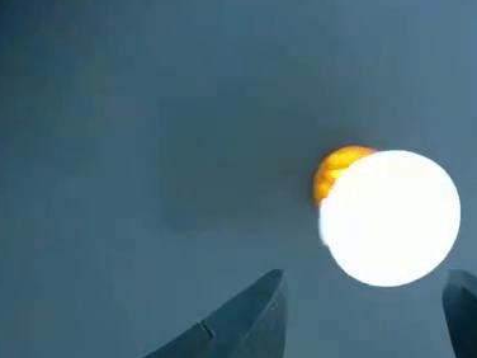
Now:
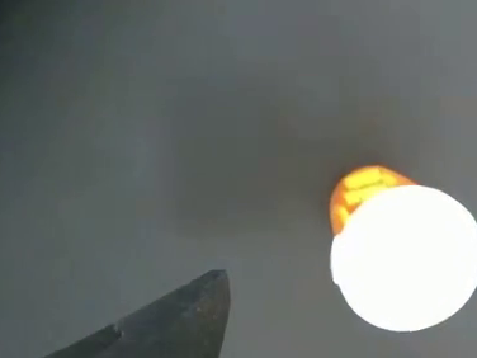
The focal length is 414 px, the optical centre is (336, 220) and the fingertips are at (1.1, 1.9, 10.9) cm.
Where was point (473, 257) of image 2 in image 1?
[449, 216]
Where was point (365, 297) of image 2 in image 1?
[355, 255]
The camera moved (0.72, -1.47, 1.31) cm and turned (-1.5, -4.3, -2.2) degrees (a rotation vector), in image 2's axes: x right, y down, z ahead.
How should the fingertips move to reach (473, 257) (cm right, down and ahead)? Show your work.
In image 1: (449, 216)
Lens distortion: small
Corrected for the turn = (449, 216) rotated by (1.5, 4.3, 2.2) degrees = (483, 210)
Parallax in y = 210 - 257 = -47 px
Pixels from centre = 210 - 220 = -10 px
Depth = (focal length · move down - pixels from centre · move ahead) / parallax = (414 · (-1.47) - (-10) · 1.31) / (-47) = (-608.58 - (-13.1)) / (-47) = -595.48 / (-47) = 12.7 cm
Right of the camera = (x - centre x) · depth / focal length = (473 - 336) · 12.7 / 414 = 4.2 cm
Down from the camera = (y - centre y) · depth / focal length = (257 - 220) · 12.7 / 414 = 1.1 cm
Offset = (right, down, depth) - fingertips = (4.2, 1.1, 12.7) - (1.1, 1.9, 10.9) = (3.1, -0.8, 1.8) cm
Would the fingertips close on that exact spot? no
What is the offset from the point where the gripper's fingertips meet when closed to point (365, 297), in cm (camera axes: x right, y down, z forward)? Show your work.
In image 1: (355, 255)
Lens distortion: small
Corrected for the turn = (355, 255) rotated by (1.5, 4.3, 2.2) degrees = (385, 246)
Parallax in y = 246 - 297 = -51 px
Pixels from centre = 246 - 220 = 26 px
Depth = (focal length · move down - pixels from centre · move ahead) / parallax = (414 · (-1.47) - 26 · 1.31) / (-51) = (-608.58 - 34.06) / (-51) = -642.64 / (-51) = 12.6 cm
Right of the camera = (x - centre x) · depth / focal length = (365 - 336) · 12.6 / 414 = 0.9 cm
Down from the camera = (y - centre y) · depth / focal length = (297 - 220) · 12.6 / 414 = 2.3 cm
Offset = (right, down, depth) - fingertips = (0.9, 2.3, 12.6) - (1.1, 1.9, 10.9) = (-0.2, 0.4, 1.7) cm
Would the fingertips close on that exact spot? maybe
